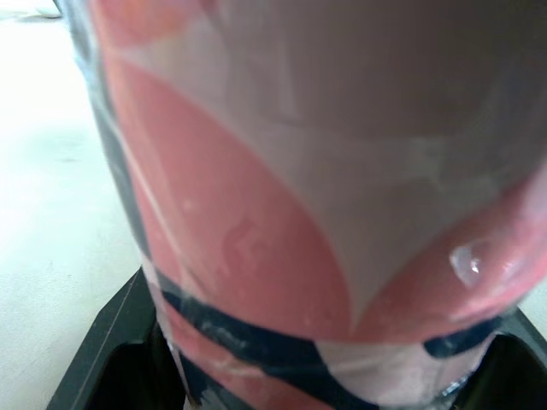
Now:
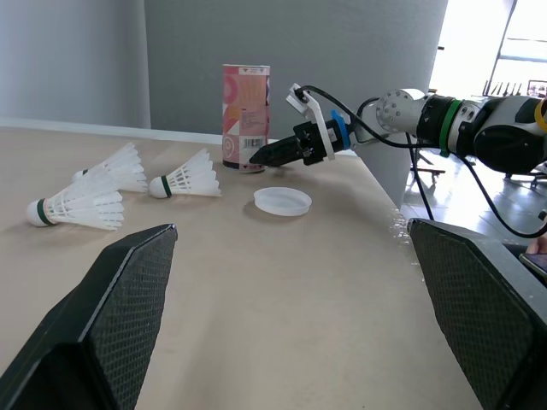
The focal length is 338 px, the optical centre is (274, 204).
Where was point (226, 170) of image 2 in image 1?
out of view
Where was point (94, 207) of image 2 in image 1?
out of view
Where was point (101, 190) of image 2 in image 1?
out of view
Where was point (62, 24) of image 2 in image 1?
out of view
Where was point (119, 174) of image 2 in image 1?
out of view
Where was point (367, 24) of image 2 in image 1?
out of view
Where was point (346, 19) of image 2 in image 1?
out of view
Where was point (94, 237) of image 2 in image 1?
out of view
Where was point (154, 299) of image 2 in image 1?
on the gripper
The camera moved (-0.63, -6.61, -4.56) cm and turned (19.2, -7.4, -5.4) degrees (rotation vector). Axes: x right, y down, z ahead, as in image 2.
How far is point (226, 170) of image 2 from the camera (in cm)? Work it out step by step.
Same point in image 1: out of view, so can't triangulate
Depth ≈ 49.5 cm
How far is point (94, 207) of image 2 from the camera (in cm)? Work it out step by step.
Same point in image 1: out of view, so can't triangulate
Depth ≈ 29.9 cm
